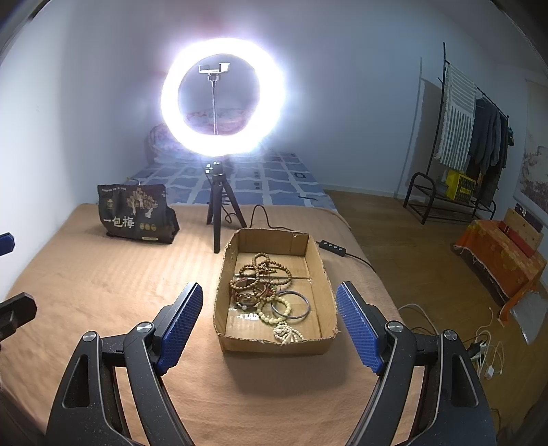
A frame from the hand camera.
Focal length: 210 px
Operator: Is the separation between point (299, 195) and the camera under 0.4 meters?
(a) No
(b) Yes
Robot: (a)
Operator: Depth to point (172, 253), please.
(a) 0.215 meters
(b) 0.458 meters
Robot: (b)
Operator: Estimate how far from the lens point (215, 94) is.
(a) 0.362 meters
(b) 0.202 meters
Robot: (a)
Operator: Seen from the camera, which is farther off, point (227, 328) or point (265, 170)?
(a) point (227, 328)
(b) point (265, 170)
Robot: (b)
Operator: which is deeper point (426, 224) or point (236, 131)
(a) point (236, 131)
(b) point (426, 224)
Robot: (b)
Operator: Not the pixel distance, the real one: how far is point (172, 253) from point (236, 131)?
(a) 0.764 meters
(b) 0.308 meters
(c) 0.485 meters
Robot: (b)
